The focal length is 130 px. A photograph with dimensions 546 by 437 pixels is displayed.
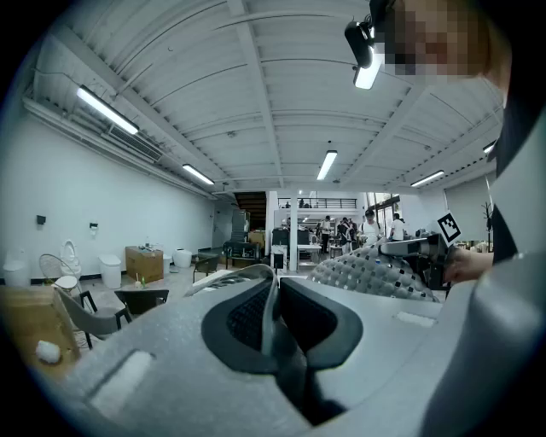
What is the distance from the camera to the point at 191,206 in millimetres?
4092

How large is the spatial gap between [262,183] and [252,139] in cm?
210.3

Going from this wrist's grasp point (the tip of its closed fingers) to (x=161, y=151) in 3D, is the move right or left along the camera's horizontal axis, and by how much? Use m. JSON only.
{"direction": "left", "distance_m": 2.318}

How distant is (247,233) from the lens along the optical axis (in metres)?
4.208

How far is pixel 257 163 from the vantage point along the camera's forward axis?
3.049m

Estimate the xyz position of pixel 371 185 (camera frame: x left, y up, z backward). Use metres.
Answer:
(-3.388, 1.041, -3.790)

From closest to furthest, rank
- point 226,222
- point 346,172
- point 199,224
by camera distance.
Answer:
point 346,172 < point 199,224 < point 226,222

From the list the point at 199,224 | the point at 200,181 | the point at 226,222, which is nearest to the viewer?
the point at 200,181

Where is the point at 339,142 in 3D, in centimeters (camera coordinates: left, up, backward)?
(-122.9, 135.4, -206.0)

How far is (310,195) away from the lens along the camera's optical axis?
16.745 feet

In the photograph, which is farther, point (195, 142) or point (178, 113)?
point (195, 142)

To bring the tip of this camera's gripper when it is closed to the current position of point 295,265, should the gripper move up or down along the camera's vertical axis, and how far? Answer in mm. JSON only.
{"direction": "down", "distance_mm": 1455}

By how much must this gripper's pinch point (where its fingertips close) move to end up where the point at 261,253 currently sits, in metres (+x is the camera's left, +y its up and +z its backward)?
(0.430, -1.251, -4.139)

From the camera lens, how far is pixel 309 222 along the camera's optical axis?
4898 mm

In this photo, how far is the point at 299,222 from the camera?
4.928 meters

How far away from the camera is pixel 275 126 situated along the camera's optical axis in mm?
1834

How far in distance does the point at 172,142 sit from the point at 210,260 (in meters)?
2.492

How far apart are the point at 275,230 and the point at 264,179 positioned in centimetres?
168.7

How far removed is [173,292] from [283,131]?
3.544m

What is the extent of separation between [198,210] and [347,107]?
16.888 feet

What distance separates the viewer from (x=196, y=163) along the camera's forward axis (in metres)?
2.874

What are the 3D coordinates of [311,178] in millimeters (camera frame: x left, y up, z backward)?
(-1151, 1120, -3748)

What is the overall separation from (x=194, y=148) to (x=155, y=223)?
2.276 metres

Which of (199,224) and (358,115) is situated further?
(199,224)

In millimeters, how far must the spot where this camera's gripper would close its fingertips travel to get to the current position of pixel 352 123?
2370

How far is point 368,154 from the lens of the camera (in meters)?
2.058

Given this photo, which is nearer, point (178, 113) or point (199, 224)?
point (178, 113)
